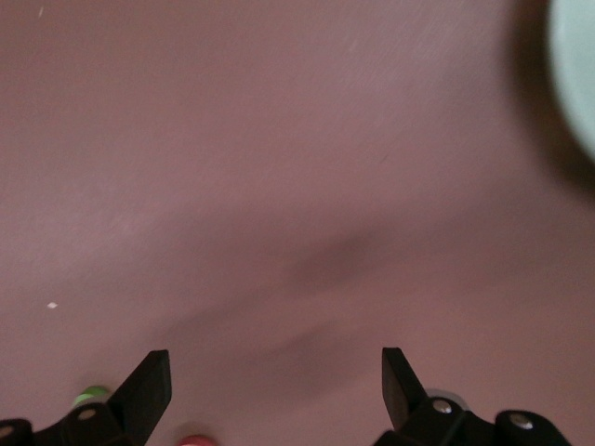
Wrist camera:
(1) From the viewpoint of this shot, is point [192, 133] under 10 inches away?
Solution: yes
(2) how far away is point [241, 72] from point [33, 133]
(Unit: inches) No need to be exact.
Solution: 5 inches
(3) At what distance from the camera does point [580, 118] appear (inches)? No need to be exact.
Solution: 7 inches
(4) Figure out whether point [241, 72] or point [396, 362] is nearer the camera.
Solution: point [396, 362]
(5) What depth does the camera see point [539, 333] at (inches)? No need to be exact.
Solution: 9 inches
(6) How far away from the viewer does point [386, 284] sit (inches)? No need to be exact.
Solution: 9 inches
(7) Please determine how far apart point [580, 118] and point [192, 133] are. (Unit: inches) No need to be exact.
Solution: 8 inches
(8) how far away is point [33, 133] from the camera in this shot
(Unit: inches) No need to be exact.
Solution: 8 inches
